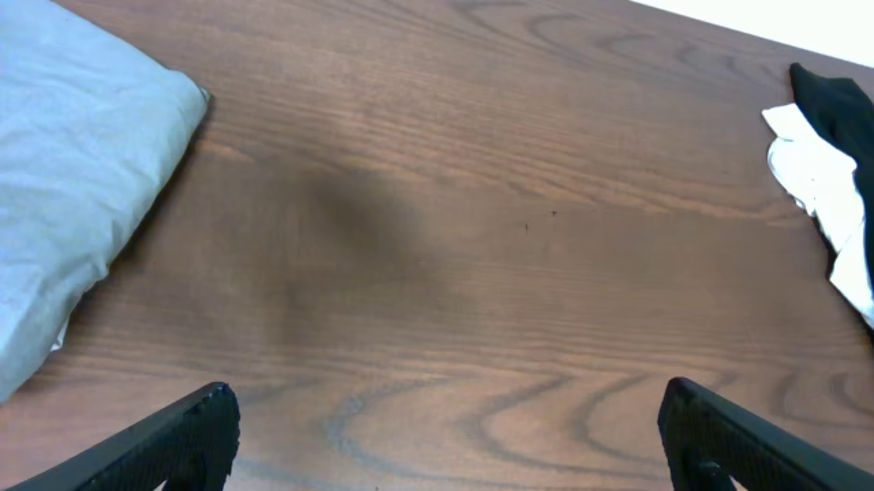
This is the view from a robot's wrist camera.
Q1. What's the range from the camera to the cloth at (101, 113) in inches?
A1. Approx. 11.7 in

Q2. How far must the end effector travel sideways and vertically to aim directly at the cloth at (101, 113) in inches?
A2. Left: 9.1 in / up: 0.9 in

